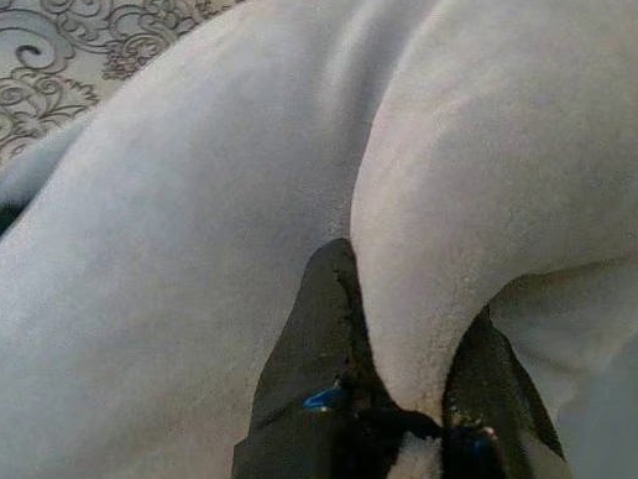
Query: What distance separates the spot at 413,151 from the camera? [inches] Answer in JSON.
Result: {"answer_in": 2.9}
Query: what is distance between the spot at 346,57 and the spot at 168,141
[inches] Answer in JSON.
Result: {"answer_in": 1.6}
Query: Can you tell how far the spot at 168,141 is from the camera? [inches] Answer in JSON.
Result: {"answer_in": 4.2}
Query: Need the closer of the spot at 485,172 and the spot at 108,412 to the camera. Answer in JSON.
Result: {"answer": "spot at 485,172"}
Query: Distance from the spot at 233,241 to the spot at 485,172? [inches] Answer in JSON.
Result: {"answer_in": 2.1}
